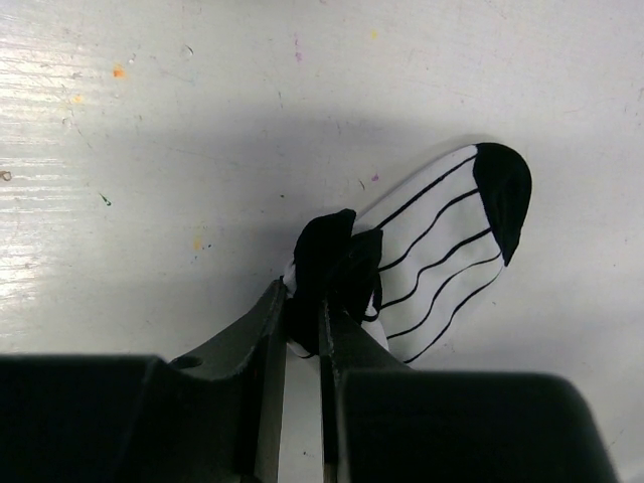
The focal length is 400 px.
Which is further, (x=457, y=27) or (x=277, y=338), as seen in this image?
(x=457, y=27)

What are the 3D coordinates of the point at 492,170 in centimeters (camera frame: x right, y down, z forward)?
(7.8, -3.3, 17.8)

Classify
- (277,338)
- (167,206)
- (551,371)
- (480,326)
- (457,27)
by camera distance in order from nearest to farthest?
(277,338) < (167,206) < (457,27) < (480,326) < (551,371)

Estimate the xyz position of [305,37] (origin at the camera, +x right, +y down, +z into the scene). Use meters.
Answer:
(-0.005, -0.072, 0.136)

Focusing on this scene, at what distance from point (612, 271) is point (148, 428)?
0.977 feet

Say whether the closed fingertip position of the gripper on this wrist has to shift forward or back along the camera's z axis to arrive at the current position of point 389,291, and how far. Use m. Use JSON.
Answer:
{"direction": "forward", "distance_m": 0.024}

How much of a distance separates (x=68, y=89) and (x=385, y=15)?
111mm

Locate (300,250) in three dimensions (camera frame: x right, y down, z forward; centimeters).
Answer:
(-0.8, 0.2, 15.0)

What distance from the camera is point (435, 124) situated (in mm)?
167

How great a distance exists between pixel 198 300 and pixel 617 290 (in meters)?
0.270

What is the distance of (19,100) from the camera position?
10.9 centimetres

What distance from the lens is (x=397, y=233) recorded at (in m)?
0.170

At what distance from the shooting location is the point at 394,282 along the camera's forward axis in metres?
0.173

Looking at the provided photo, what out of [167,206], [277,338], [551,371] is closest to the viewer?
[277,338]

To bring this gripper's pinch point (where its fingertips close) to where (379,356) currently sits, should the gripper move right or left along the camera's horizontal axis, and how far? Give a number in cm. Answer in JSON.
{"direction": "right", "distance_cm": 1.8}

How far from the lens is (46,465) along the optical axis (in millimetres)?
29

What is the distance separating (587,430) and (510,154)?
0.568 feet

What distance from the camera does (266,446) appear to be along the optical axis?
0.087m

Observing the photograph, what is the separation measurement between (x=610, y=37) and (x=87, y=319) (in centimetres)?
26.8

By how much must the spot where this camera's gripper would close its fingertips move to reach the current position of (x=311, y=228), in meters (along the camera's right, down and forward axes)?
(0.002, -0.024, 0.004)

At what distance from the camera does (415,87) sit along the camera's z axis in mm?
159

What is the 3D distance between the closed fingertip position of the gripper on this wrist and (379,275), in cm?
3.6

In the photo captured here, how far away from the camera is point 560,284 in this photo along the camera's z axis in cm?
23.3

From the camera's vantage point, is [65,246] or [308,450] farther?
[308,450]

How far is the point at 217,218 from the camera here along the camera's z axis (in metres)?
0.140

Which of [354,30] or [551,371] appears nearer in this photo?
[354,30]

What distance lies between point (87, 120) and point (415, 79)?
11.9 centimetres
